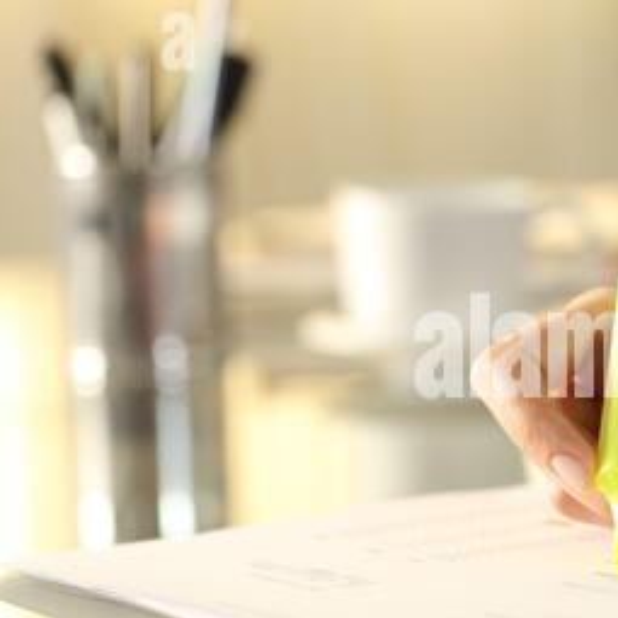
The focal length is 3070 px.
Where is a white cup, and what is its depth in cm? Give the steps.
Location: (427, 255)
Edges: (338, 284), (529, 221)
Size in the image = √((529 − 338)² + (284 − 221)²) = 201 px
Real size ≈ 9.2 cm
Depth = focal length × real size ÷ size in the image = 3070 × 9.2 ÷ 201 = 140.5 cm
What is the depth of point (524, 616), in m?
0.814
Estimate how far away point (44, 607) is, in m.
0.875
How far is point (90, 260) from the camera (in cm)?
137.4
